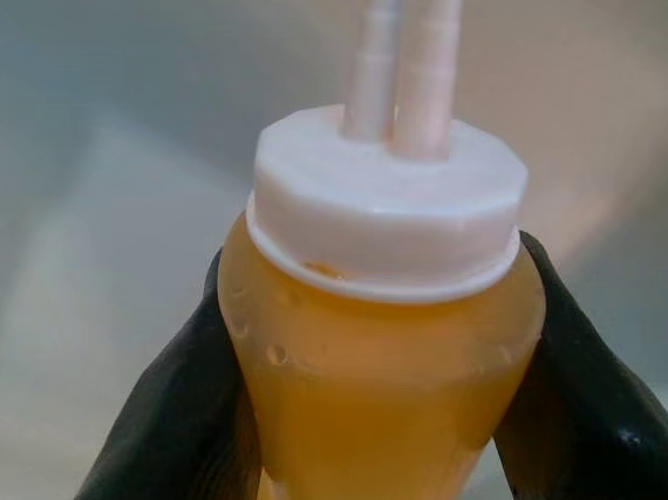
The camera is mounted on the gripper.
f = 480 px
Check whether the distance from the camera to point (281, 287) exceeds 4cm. Yep
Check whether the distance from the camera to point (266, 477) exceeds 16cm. Nope
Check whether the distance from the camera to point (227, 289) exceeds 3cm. Yep
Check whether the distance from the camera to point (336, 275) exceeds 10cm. Nope
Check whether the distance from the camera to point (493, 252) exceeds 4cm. Yep
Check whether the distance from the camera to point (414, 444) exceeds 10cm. Nope
